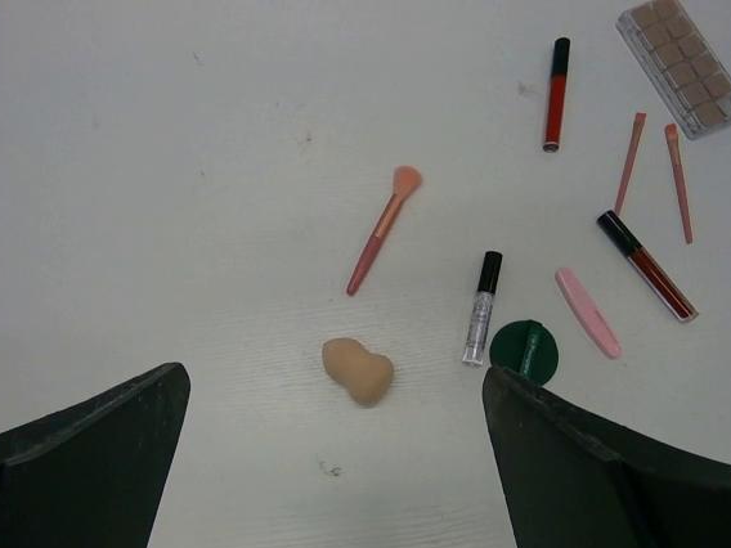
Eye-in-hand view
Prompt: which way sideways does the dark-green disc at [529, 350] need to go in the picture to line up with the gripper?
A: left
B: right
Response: A

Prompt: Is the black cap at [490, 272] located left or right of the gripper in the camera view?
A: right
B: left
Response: A

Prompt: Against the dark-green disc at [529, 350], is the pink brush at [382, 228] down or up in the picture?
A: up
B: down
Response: A

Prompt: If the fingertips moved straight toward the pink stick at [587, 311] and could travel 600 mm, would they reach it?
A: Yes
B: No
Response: A

